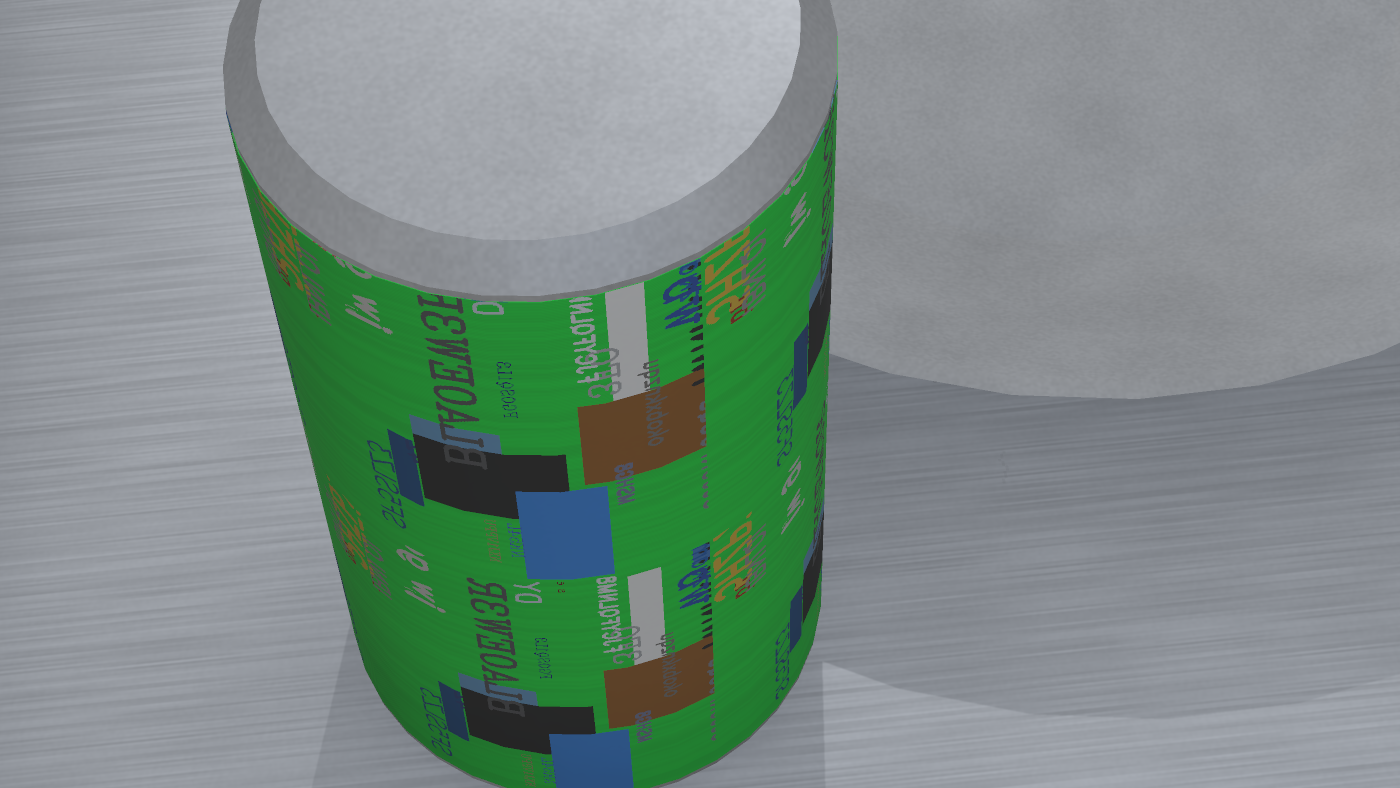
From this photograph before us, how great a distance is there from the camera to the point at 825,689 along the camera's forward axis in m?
0.387

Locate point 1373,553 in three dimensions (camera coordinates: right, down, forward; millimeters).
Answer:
(96, 23, 398)

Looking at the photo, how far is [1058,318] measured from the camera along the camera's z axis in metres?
0.405

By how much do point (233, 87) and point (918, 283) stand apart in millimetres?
144

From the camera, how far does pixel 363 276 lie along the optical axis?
0.931 feet

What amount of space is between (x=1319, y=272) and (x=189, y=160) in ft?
0.580

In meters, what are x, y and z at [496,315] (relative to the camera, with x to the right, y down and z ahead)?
(-0.021, -0.008, 0.282)

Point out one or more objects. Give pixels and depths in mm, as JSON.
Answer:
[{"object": "can", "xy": [557, 356], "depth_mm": 288}]

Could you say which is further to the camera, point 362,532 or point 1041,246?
point 1041,246

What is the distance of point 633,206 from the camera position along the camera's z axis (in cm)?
28.1

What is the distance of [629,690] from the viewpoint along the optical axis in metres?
0.350

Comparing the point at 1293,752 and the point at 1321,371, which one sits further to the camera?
the point at 1321,371

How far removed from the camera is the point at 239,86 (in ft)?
0.963

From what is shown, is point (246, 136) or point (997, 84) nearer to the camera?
point (246, 136)

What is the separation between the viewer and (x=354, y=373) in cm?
30.2

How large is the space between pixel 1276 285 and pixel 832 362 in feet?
0.218

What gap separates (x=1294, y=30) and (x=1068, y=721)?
0.131 metres

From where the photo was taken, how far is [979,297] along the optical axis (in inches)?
16.14
